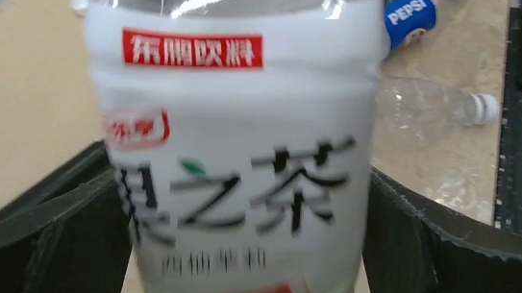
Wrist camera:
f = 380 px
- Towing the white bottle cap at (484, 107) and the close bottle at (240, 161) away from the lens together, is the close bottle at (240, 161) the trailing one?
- yes
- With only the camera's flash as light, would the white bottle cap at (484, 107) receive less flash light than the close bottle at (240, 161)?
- yes
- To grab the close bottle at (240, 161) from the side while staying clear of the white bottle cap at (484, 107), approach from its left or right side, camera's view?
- left
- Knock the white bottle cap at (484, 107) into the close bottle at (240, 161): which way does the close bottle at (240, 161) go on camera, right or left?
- left
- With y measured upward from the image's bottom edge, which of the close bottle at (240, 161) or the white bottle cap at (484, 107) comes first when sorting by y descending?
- the white bottle cap
